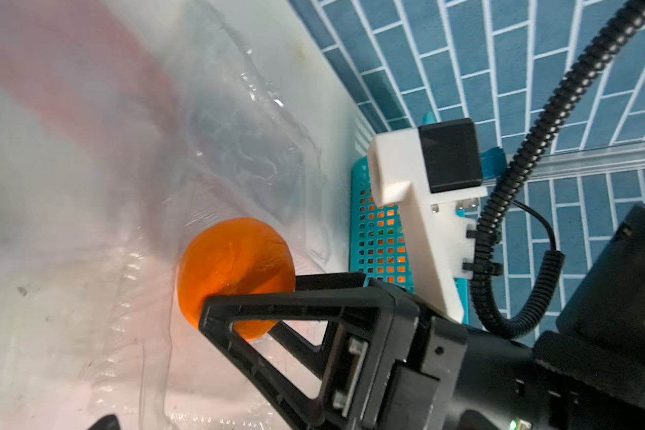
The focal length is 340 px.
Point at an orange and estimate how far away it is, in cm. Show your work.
Position in the image: (237, 260)
Edges: (177, 288), (286, 244)
Apparent size = √((286 - 177)² + (288 - 244)²) = 118 px
Physical size ≈ 5.8 cm
Distance from the camera = focal length · physical size / apparent size = 340 · 5.8 / 118 = 16.7 cm
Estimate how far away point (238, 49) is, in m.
0.275
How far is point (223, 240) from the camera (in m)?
0.164
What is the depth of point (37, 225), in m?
0.152
